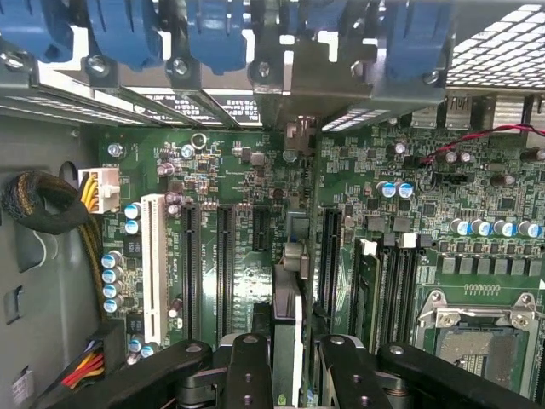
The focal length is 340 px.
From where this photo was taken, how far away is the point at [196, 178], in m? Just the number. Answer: 0.194
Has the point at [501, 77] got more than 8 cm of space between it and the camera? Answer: Yes.
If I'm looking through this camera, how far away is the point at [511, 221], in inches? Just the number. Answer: 7.8
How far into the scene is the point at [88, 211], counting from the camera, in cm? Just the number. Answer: 16.6
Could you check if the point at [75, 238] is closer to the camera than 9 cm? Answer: No.
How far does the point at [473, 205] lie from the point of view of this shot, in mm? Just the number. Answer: 196
